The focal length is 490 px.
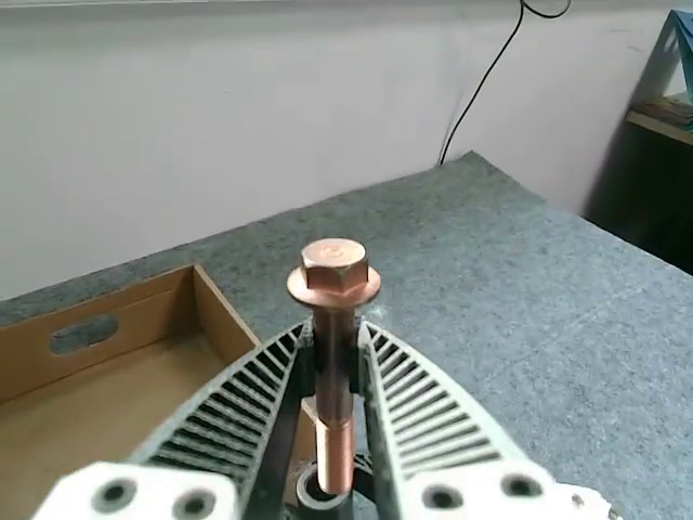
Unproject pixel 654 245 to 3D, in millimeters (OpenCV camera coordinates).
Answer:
(923, -42, 1467)

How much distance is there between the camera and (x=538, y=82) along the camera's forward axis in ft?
2.662

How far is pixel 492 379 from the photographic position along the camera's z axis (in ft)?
1.374

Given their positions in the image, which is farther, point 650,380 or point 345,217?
point 345,217

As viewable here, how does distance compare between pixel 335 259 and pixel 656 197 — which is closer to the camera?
pixel 335 259

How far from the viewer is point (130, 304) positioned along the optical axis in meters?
0.376

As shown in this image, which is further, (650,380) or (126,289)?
(650,380)

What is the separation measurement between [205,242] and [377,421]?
47.3cm

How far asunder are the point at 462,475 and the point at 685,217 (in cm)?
160.3

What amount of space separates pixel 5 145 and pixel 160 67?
0.133 metres

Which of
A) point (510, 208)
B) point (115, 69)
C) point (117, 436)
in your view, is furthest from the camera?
point (510, 208)

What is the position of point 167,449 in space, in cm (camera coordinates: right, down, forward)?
(-3.1, 3.3, 8.5)

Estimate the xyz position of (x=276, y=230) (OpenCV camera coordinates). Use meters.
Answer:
(-0.081, -0.034, 0.567)

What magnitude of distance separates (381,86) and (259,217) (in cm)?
21.4

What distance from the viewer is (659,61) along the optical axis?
3.591 ft

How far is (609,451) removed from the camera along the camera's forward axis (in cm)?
37.3

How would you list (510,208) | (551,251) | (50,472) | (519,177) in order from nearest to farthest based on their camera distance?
(50,472)
(551,251)
(510,208)
(519,177)

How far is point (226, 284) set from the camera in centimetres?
48.1

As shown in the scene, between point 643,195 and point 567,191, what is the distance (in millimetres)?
570

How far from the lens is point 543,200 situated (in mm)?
697

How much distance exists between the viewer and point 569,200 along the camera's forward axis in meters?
1.189

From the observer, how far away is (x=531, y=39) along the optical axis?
73.2 cm

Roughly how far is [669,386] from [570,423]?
11.6cm
